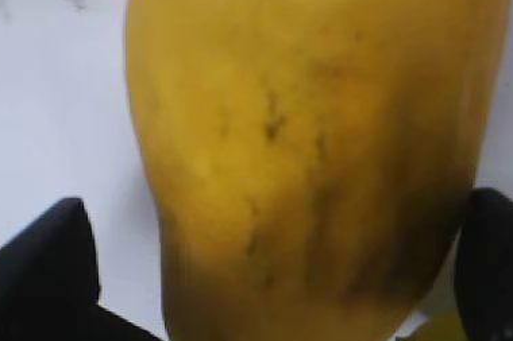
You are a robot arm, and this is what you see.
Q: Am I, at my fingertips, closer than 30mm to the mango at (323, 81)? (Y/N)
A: N
